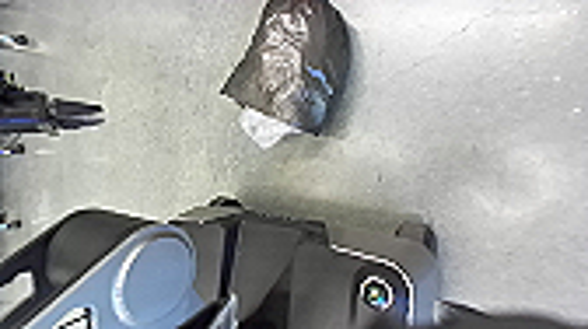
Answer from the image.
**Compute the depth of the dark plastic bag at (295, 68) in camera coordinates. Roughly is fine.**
0.73 m

